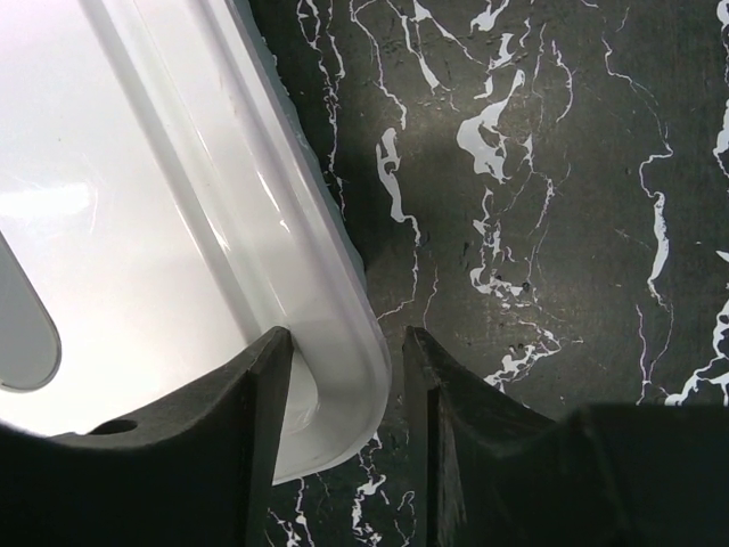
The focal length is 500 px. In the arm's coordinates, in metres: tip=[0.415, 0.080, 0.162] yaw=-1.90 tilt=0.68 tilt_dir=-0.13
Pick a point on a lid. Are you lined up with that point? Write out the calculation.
Lid: at (112, 233)
Spot straight below the gripper: (343, 336)
Offset right in the picture ≈ -0.065 m
Offset up in the picture ≈ 0.032 m
Picture right, in the arm's axes = (cos(yaw), sin(yaw)) = (cos(-1.90), sin(-1.90)) = (-0.323, -0.946)
Picture up, in the arm's axes = (-sin(yaw), cos(yaw)) = (0.946, -0.323)
Move = offset right × picture right + offset up × picture up = -0.065 × (-0.323, -0.946) + 0.032 × (0.946, -0.323) = (0.051, 0.051) m
Goal = tip + move = (0.415, 0.080) + (0.051, 0.051) = (0.466, 0.131) m
Length of the move = √(0.051² + 0.051²) = 0.072 m
Lined up (within 0.02 m)? 0.072 ≥ 0.02, so no
